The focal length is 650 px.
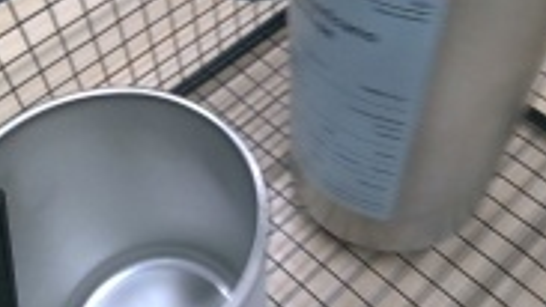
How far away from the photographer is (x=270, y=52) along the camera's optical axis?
0.341 m

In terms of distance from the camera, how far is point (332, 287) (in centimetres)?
26.6

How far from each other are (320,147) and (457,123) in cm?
5.2

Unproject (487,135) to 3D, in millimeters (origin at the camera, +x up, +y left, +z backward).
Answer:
(6, -69, -210)

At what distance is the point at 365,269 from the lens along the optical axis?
10.63 inches

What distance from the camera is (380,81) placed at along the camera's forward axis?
18.9 cm

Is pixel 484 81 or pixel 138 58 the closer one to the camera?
pixel 484 81

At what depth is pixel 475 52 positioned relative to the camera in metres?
0.174

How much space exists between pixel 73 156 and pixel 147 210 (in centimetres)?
4.0

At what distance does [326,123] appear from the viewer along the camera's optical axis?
21.9 centimetres

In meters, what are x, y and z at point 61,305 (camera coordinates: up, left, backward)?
(-0.058, 0.080, -0.242)

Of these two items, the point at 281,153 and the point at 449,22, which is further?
the point at 281,153

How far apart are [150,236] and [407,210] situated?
0.325 ft

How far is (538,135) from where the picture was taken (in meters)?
0.312

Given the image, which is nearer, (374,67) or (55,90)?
(374,67)

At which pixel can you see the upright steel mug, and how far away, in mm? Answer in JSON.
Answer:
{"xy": [129, 257], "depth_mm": 256}

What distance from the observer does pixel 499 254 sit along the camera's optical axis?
0.275 m

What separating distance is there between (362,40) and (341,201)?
0.085 meters
